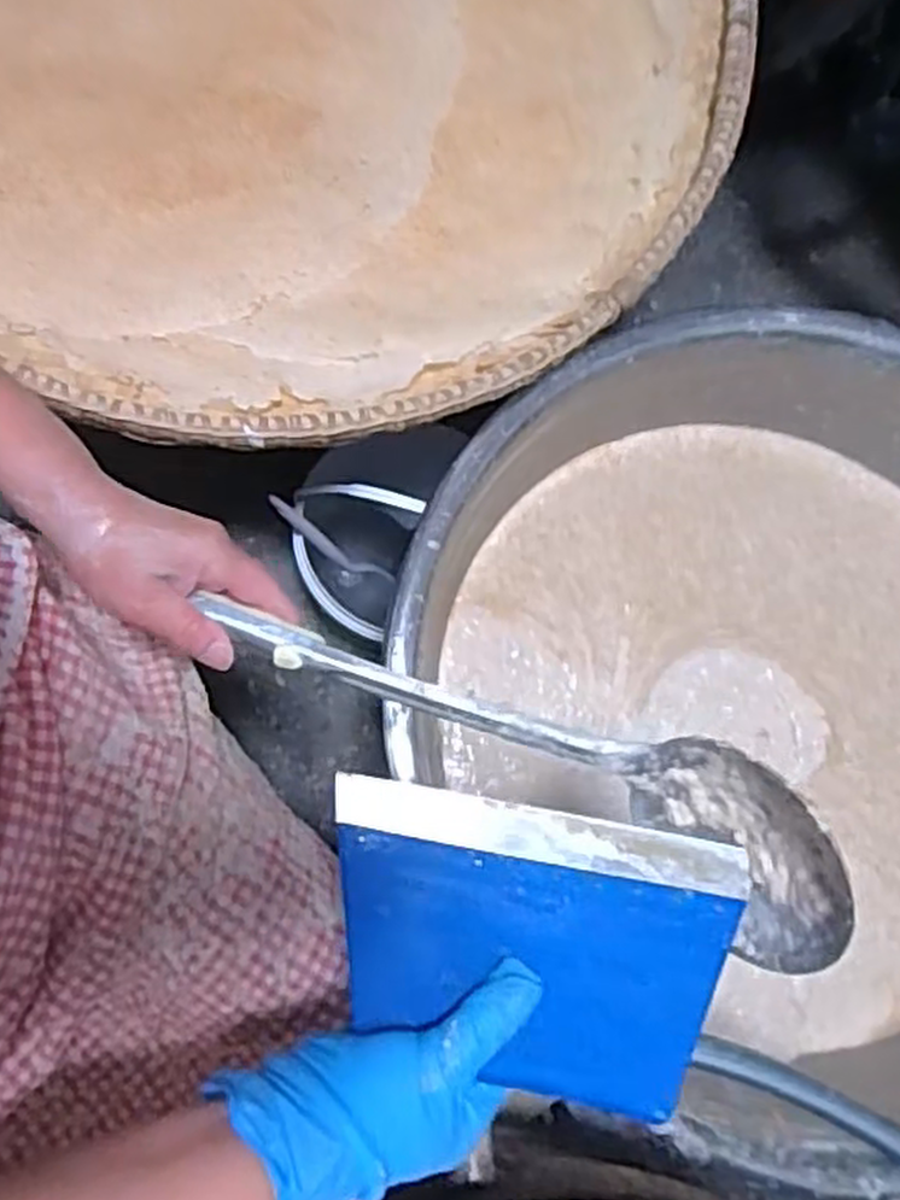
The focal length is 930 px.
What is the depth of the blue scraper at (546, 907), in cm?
42.6
